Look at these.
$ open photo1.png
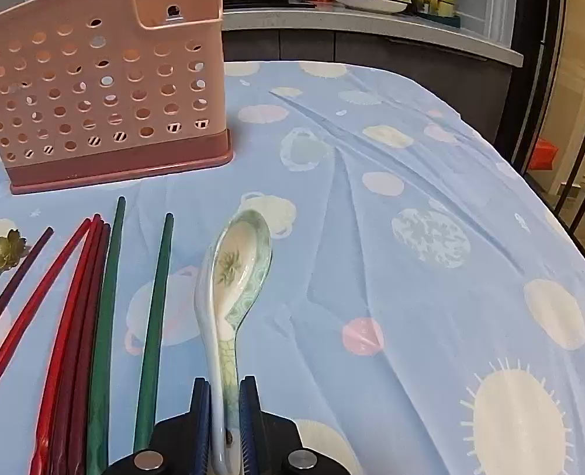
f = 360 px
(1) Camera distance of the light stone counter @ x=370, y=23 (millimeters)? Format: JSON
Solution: {"answer_mm": 677}
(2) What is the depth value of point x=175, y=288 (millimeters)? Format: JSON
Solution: {"answer_mm": 162}
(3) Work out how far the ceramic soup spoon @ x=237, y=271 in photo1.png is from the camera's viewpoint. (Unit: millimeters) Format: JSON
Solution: {"answer_mm": 161}
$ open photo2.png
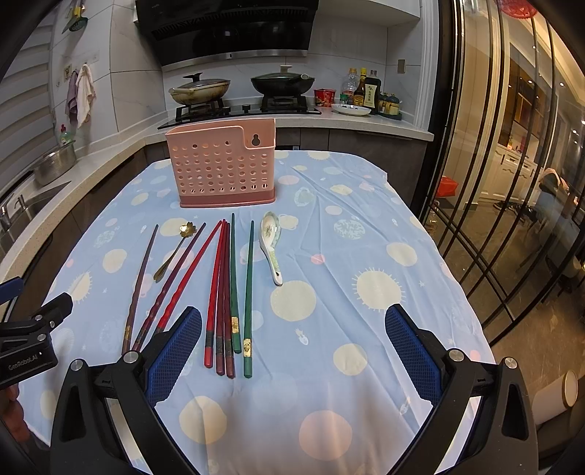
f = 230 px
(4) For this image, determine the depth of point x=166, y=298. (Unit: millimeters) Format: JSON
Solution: {"answer_mm": 238}
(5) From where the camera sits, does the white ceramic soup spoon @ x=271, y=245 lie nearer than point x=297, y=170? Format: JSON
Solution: {"answer": true}
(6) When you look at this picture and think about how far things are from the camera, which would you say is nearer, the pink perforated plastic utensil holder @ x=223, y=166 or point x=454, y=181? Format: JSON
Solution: {"answer": "pink perforated plastic utensil holder @ x=223, y=166"}
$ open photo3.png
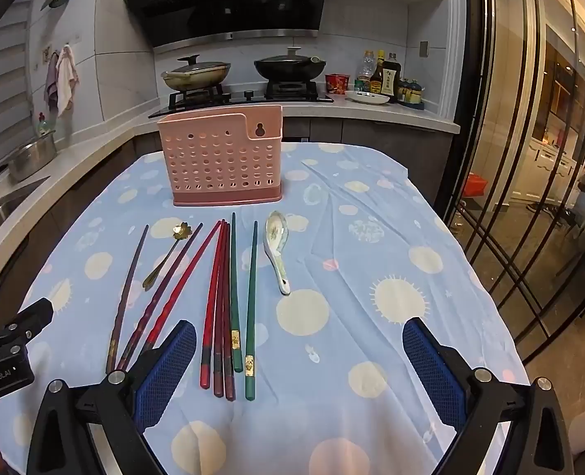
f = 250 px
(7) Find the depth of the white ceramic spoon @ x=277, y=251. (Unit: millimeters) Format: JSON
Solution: {"answer_mm": 307}
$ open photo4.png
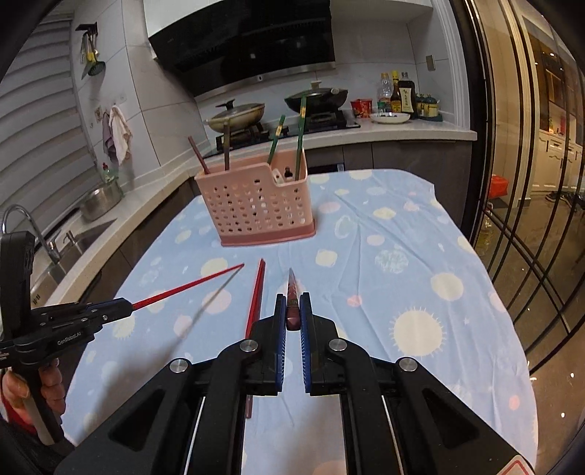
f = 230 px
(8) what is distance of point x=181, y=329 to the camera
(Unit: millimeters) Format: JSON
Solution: {"answer_mm": 280}
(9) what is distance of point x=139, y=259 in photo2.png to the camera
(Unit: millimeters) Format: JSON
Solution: {"answer_mm": 284}
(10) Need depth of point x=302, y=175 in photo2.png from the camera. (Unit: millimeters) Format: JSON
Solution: {"answer_mm": 495}
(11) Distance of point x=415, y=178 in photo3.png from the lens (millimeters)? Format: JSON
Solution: {"answer_mm": 1020}
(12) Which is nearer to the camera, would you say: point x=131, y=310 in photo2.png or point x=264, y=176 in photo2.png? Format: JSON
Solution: {"answer": "point x=131, y=310 in photo2.png"}
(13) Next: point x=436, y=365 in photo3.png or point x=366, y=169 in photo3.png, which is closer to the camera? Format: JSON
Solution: {"answer": "point x=436, y=365 in photo3.png"}
